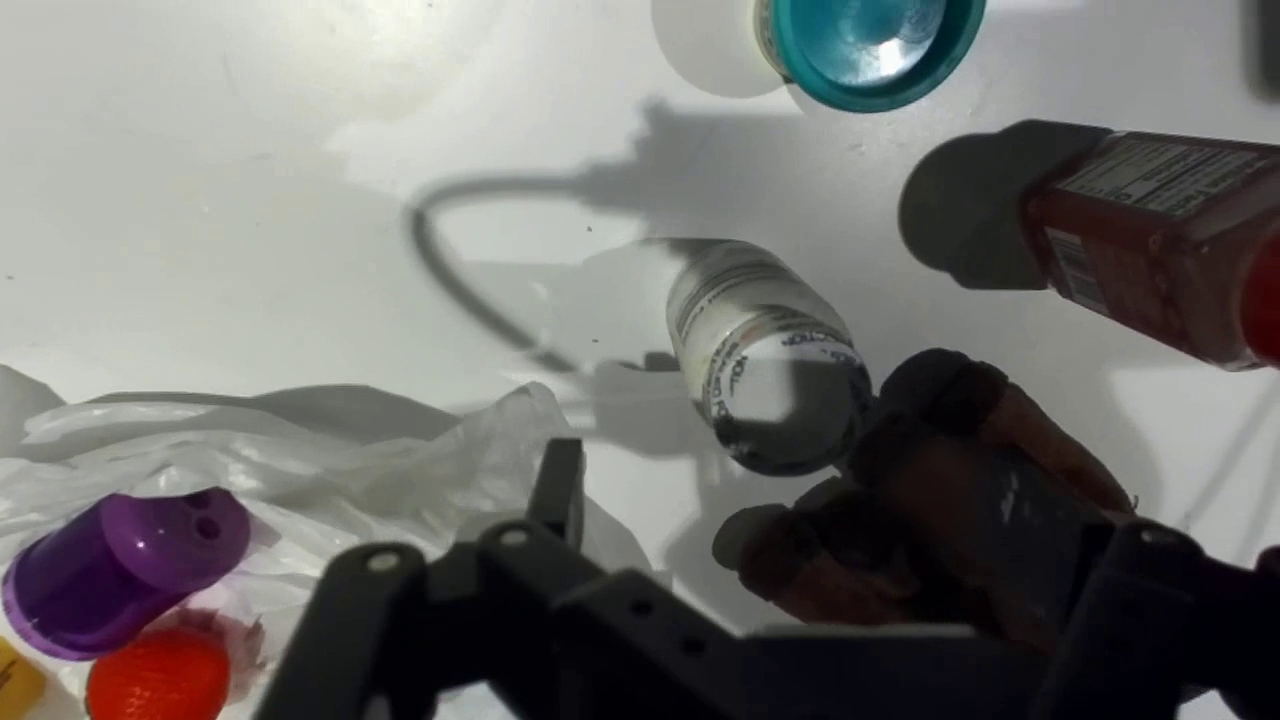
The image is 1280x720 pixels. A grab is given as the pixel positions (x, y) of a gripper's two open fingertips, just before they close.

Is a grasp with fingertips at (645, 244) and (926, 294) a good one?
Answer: No

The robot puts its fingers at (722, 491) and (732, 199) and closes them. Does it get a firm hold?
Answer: Yes

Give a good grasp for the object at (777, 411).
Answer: [[662, 413], [869, 294]]

